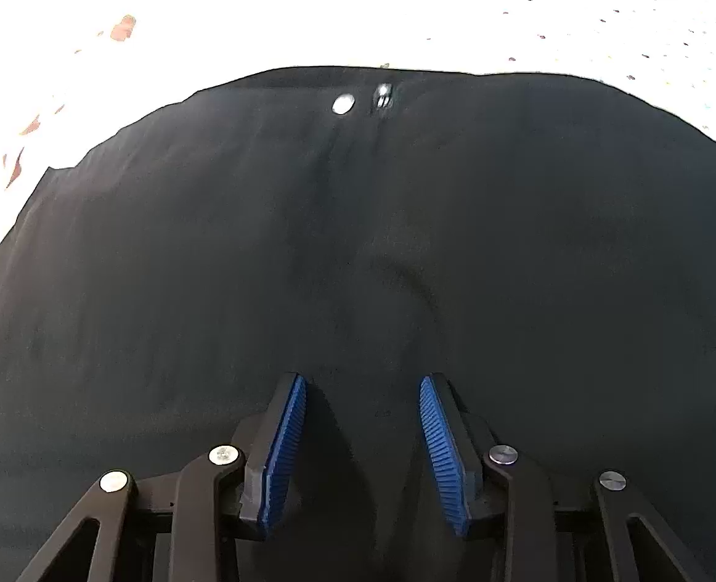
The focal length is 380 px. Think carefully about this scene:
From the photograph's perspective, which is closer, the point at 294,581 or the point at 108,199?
the point at 294,581

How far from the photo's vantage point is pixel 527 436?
111 mm

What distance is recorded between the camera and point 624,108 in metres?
0.158

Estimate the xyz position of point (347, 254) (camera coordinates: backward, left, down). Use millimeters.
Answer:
(-152, 4, -15)

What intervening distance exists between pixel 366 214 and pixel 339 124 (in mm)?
58

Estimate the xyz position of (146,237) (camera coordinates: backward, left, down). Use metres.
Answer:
(-0.164, 0.103, -0.026)

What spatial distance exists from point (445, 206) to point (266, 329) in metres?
0.087

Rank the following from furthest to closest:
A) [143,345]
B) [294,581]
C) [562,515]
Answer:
1. [143,345]
2. [294,581]
3. [562,515]

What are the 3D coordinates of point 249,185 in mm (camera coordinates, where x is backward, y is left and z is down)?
(-171, 52, -50)

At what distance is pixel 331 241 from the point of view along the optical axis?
0.155 m

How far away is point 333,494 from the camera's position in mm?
115

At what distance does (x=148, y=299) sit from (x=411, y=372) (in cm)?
11.8

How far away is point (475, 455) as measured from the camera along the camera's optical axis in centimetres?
8.2

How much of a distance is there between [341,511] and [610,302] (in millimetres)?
122

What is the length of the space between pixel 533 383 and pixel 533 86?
0.494 feet

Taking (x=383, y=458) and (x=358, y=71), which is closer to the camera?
(x=383, y=458)

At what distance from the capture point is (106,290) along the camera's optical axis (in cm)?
15.8

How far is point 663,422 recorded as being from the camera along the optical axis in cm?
9.8

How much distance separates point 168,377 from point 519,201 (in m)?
0.162

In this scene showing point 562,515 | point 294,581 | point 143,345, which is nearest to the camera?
point 562,515

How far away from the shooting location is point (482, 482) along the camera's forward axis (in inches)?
2.98

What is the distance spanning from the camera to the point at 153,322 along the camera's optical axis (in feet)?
0.493

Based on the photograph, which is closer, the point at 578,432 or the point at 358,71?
the point at 578,432
